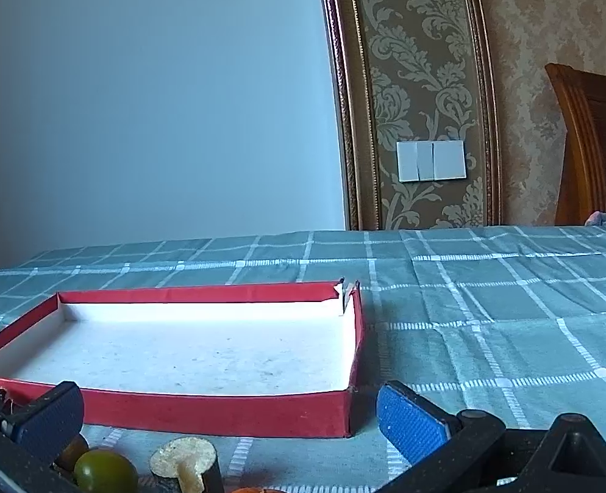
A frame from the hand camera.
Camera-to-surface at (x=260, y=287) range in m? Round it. 0.44 m
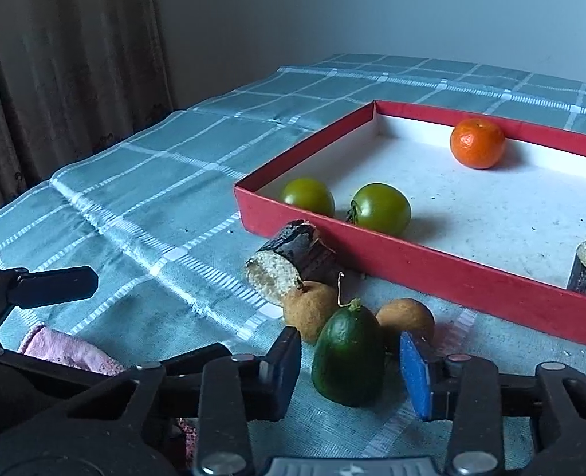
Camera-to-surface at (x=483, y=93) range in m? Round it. 0.48 m
